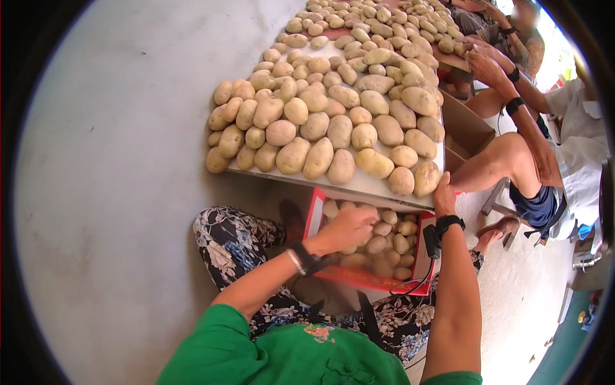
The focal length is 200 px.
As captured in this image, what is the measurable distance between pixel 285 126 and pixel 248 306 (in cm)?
35.1

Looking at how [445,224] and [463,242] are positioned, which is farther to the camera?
[445,224]

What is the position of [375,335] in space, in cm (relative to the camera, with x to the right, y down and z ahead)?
(14.4, 30.0, 37.0)

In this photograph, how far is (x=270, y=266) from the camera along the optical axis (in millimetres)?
311

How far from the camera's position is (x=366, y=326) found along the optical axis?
0.406 m

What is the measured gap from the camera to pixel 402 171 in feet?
1.164

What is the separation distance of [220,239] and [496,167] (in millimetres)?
684

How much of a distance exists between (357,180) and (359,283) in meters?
0.300

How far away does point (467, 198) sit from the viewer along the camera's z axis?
2.330ft

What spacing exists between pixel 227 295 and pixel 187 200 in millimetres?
289

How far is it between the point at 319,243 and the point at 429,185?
0.244 meters

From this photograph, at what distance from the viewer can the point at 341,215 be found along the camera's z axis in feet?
1.152

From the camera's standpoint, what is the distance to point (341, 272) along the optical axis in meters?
0.568

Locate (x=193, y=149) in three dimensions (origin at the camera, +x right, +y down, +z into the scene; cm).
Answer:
(-30.0, -14.0, 41.2)

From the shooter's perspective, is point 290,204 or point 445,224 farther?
point 290,204

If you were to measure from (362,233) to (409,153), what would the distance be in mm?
190

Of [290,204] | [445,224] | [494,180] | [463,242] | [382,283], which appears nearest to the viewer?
[463,242]

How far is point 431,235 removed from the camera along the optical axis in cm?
34.3

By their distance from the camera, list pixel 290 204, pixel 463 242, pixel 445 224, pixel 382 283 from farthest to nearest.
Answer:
1. pixel 290 204
2. pixel 382 283
3. pixel 445 224
4. pixel 463 242

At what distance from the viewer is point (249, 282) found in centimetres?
28.1

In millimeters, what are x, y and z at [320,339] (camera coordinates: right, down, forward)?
(10, 197, 243)

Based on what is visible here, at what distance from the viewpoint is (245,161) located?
1.442ft
